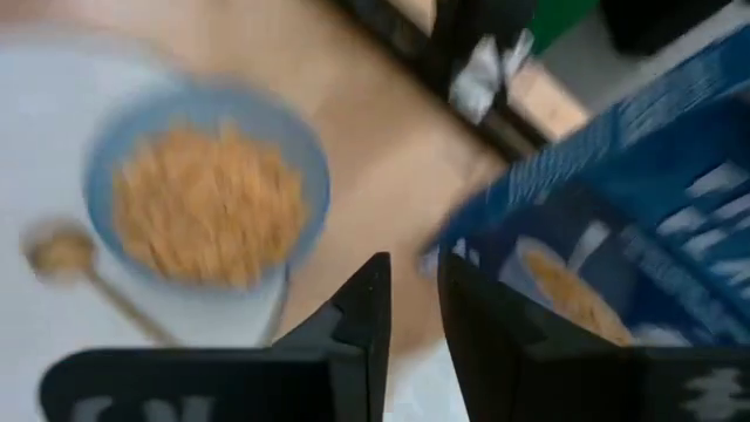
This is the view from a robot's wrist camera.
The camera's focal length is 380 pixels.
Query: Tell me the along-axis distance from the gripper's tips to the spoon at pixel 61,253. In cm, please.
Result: 15.5 cm
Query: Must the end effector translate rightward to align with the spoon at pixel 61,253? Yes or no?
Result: no
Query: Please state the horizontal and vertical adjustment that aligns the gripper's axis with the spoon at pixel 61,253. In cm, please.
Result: 24.4 cm left; 7.4 cm down
